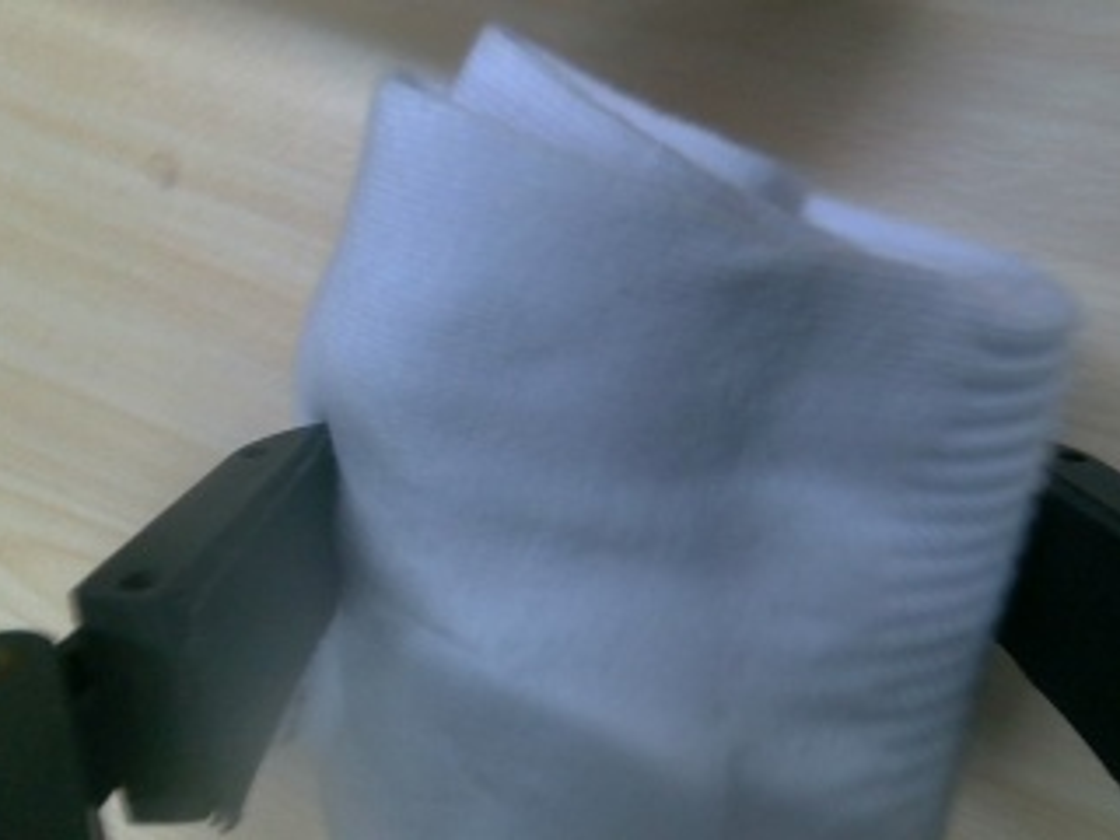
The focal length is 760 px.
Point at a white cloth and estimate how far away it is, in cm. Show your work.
Location: (684, 386)
Edges: (301, 401), (1002, 596)
Apparent span = √((1002 − 301)² + (596 − 401)²) = 728 px
True span ≈ 8.9 cm
Distance = focal length × true span / apparent span = 760 × 8.9 / 728 = 9.3 cm
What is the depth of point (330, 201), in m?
0.118
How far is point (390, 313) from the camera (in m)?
0.095
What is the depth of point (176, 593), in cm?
6.2
